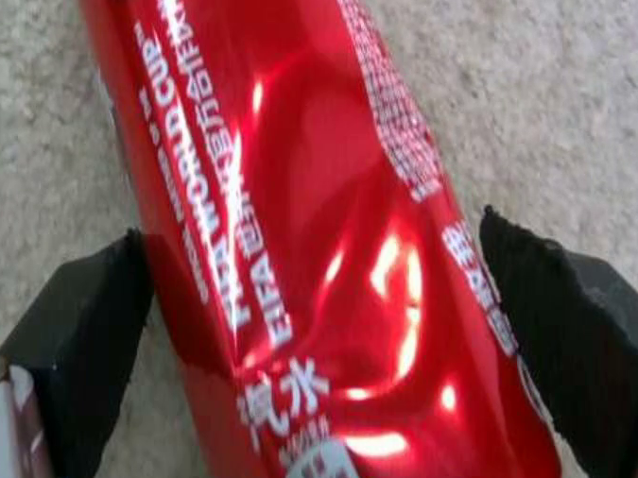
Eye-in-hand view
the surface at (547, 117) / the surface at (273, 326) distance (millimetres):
121
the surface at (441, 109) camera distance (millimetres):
151
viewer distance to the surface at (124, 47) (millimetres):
93
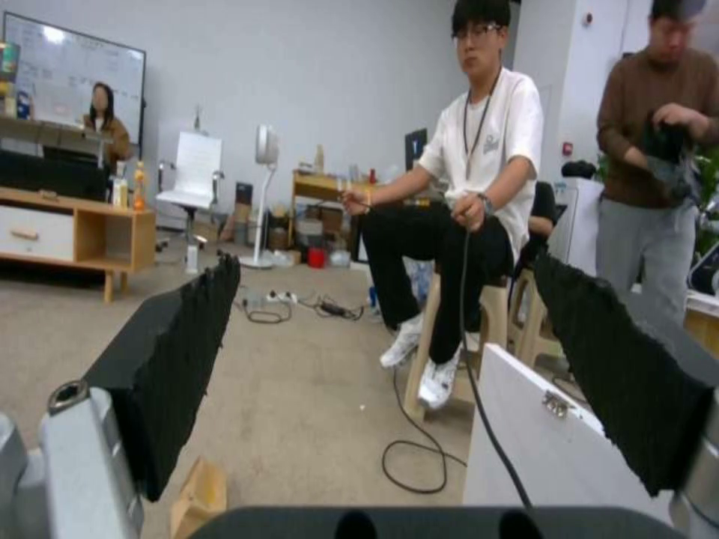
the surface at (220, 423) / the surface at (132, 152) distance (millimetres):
4579
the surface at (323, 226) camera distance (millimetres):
4625
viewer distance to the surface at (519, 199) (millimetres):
1394
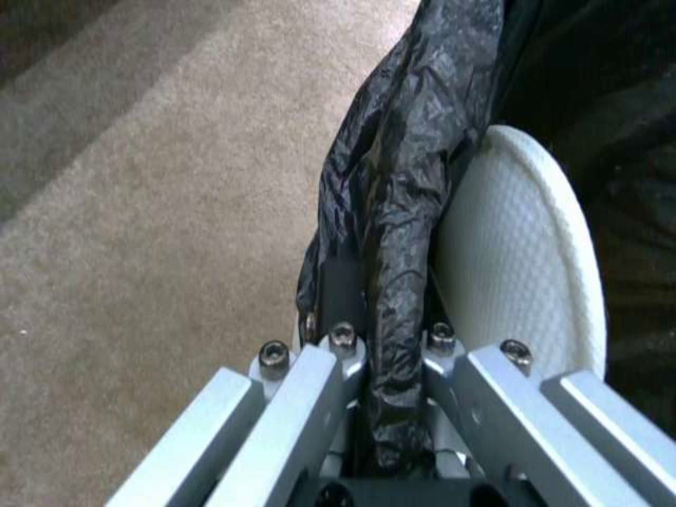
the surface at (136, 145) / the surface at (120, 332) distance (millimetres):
189
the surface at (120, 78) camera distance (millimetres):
473
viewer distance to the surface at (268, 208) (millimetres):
458
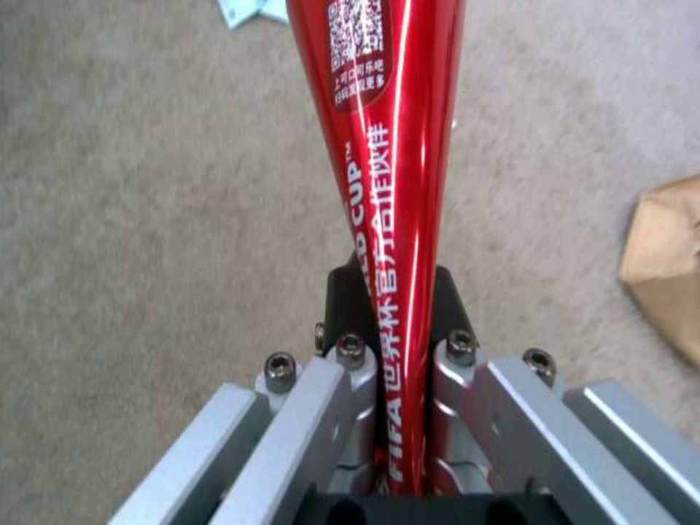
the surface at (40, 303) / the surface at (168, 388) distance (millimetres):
98
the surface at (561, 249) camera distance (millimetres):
350
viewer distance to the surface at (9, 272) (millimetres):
241
